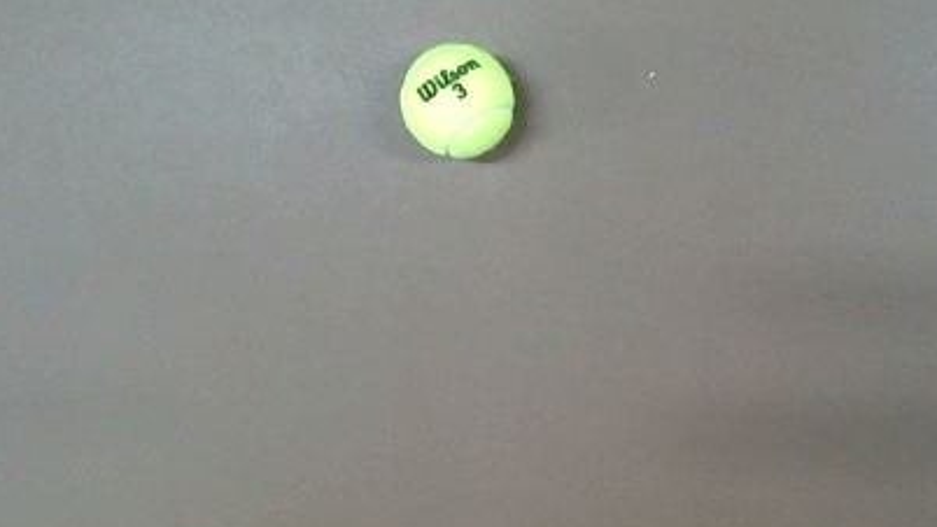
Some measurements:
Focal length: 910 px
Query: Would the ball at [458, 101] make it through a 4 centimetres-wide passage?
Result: no
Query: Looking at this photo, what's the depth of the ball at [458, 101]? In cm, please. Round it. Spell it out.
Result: fifty-three centimetres
